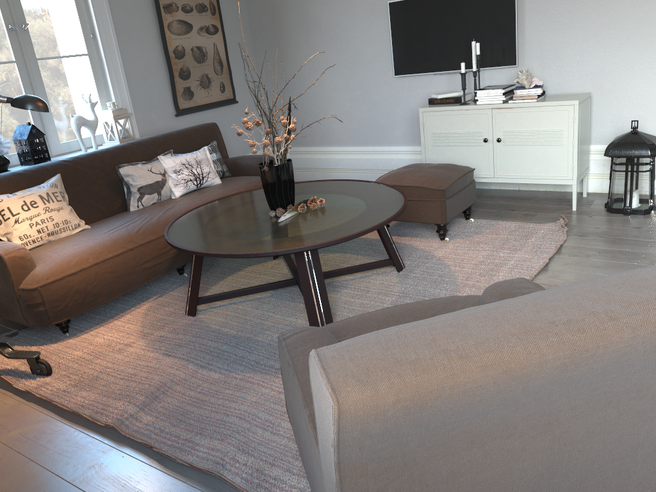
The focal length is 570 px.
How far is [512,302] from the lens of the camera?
42.8 inches

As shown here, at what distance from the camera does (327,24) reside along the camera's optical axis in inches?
203

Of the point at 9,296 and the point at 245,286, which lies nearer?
the point at 9,296

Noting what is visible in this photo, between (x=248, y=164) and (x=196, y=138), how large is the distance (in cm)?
46

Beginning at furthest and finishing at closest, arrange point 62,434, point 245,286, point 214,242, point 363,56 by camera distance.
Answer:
point 363,56, point 245,286, point 214,242, point 62,434

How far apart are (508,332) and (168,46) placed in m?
4.55

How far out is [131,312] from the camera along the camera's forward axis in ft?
10.6

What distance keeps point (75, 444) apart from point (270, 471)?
0.83 m

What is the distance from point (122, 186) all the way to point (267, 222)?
150 cm

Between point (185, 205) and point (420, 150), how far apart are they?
228cm

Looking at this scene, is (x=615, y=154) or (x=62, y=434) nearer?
(x=62, y=434)

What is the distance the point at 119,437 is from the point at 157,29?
12.1ft

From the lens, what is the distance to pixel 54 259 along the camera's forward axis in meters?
2.96

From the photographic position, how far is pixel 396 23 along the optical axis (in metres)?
4.74

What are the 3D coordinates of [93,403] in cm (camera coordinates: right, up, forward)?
(-96, -66, 233)

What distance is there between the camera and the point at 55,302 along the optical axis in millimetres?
2873

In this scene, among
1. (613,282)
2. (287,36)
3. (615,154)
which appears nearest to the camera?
(613,282)

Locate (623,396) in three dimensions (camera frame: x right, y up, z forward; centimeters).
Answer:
(58, -30, 111)

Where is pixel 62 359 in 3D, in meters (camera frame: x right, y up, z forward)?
(-1.29, -0.57, 2.76)

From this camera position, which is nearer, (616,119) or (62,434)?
(62,434)

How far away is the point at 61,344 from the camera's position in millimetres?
2917

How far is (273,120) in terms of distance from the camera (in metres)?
2.97

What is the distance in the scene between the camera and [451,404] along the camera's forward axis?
956 mm
